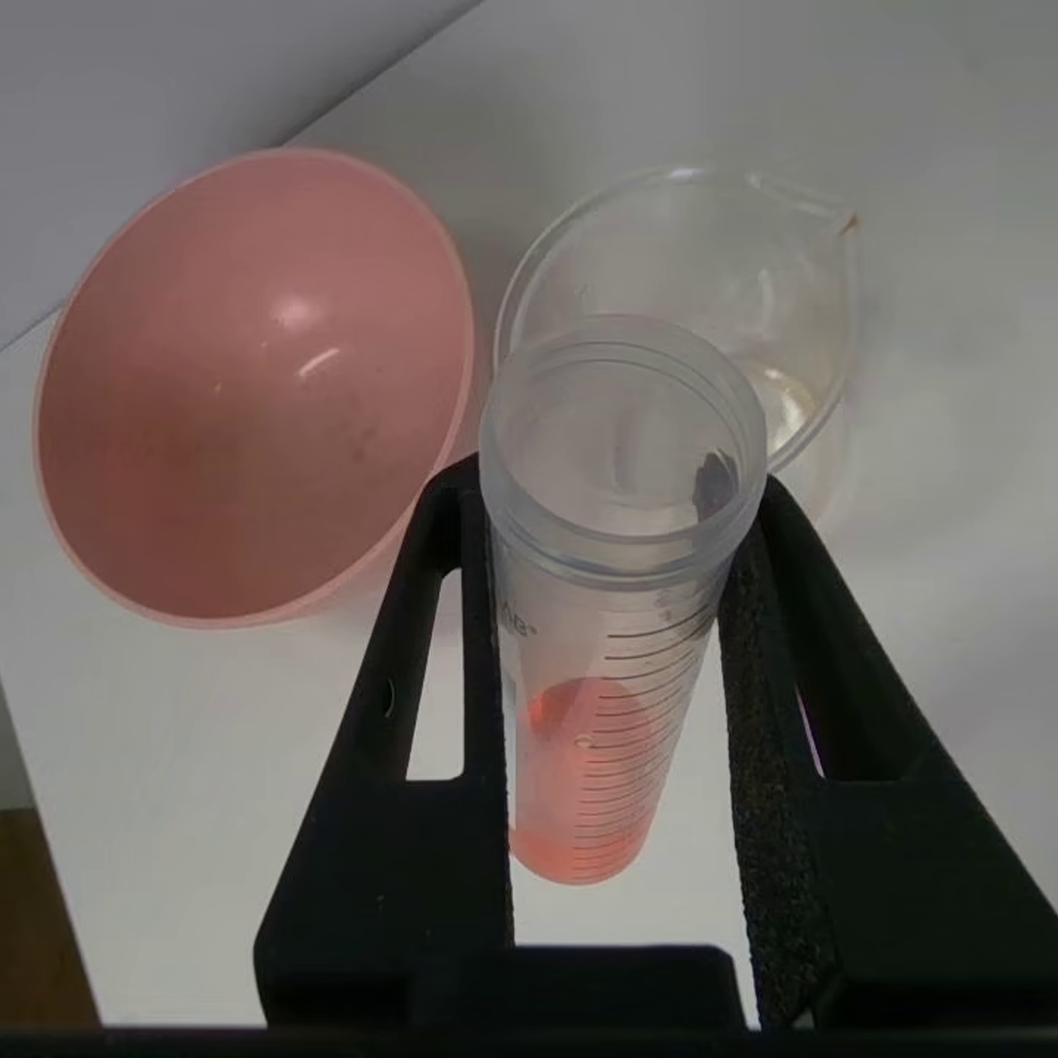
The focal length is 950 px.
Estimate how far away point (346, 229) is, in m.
0.311
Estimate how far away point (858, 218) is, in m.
0.311
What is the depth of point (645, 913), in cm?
28.9
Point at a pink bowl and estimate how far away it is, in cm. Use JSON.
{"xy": [263, 343], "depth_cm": 34.7}
